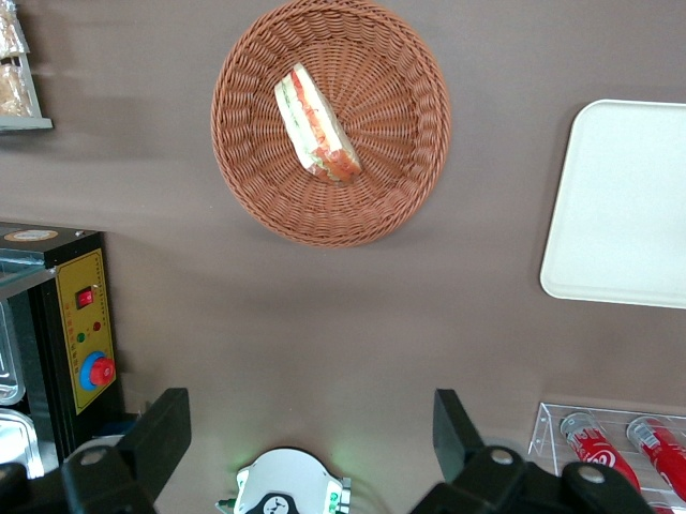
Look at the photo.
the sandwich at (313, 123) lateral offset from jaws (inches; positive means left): 0.9
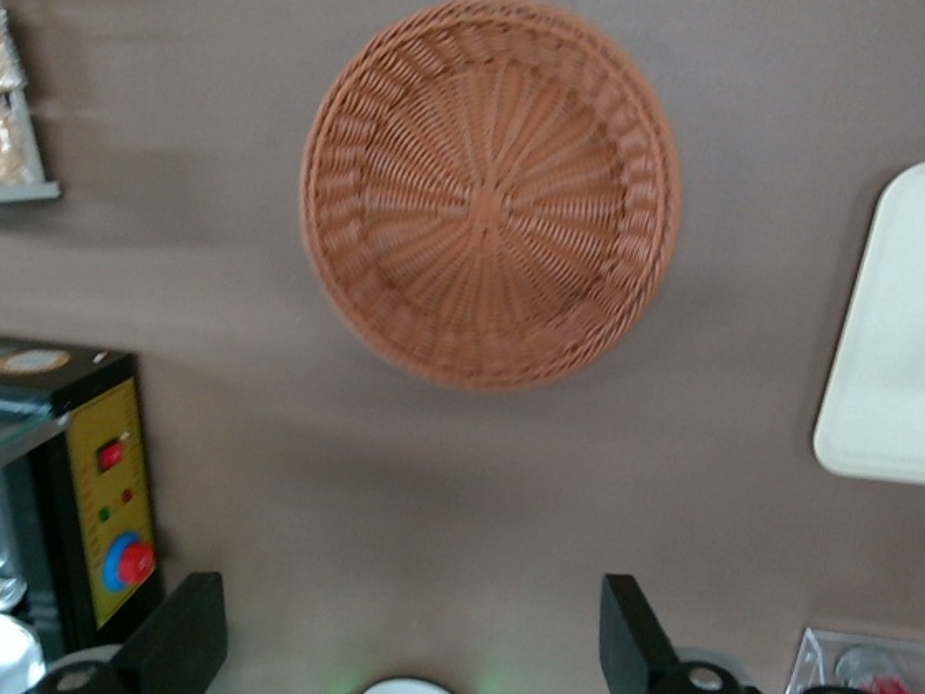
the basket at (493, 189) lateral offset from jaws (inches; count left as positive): -1.5
